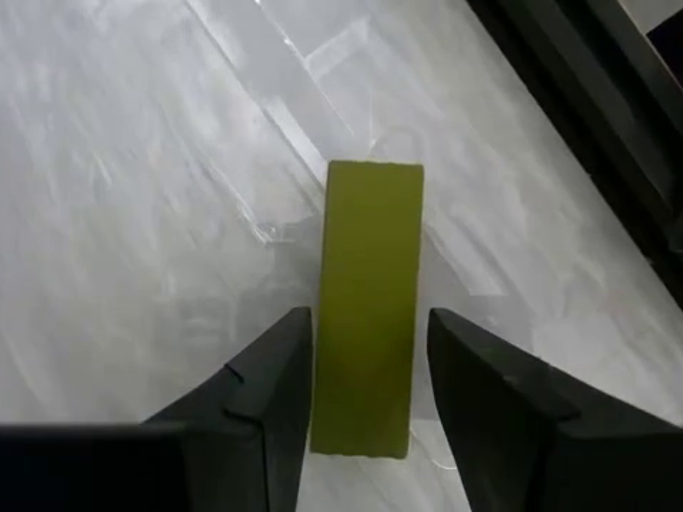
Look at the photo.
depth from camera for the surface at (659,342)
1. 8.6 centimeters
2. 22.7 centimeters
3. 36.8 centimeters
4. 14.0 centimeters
4. 14.0 centimeters

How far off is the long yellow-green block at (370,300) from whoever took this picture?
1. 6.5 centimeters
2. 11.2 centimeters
2. 11.2 centimeters

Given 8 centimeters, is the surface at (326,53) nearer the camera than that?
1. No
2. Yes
1. No

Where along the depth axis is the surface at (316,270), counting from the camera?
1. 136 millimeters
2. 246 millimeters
1. 136 millimeters

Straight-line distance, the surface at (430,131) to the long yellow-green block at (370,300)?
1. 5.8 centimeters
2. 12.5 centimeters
1. 5.8 centimeters

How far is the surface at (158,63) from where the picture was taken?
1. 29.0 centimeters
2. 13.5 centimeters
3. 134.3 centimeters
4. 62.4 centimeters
2. 13.5 centimeters

